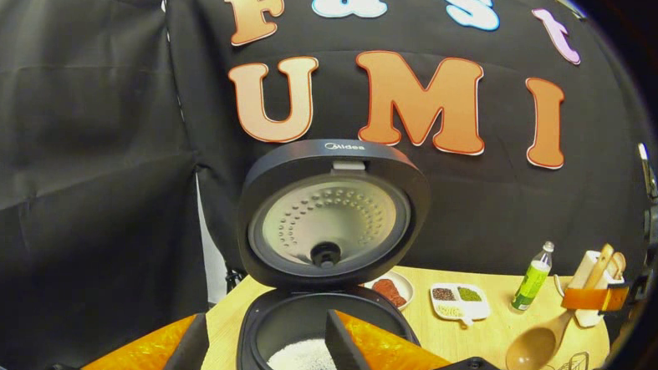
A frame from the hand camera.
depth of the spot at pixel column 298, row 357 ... 333 mm
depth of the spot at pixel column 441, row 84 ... 663 mm
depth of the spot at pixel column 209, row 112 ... 925 mm
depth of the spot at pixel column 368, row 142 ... 270 mm
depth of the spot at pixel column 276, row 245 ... 342 mm
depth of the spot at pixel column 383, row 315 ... 349 mm
